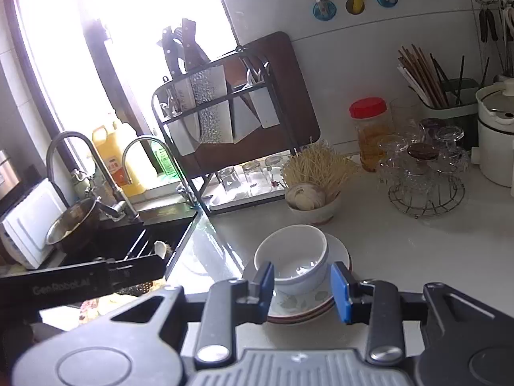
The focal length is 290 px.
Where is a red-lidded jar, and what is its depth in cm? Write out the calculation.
Position in the image: (370, 114)
Opposite edges: (357, 137), (392, 129)
Size in pixels = √((392 - 357)² + (137 - 129)²) = 36 px
Real size ≈ 9.0 cm
Distance = focal length · real size / size in pixels = 290 · 9.0 / 36 = 72.5 cm
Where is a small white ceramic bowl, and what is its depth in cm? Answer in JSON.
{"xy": [297, 250], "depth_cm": 50.5}
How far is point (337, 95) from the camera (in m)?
0.730
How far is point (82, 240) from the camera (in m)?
0.887
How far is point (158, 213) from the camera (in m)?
0.921
